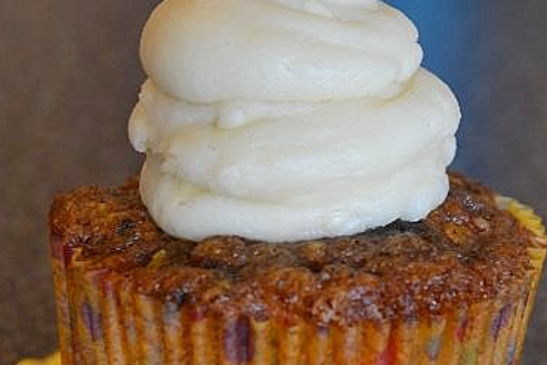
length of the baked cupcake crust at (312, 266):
6.4 centimetres.
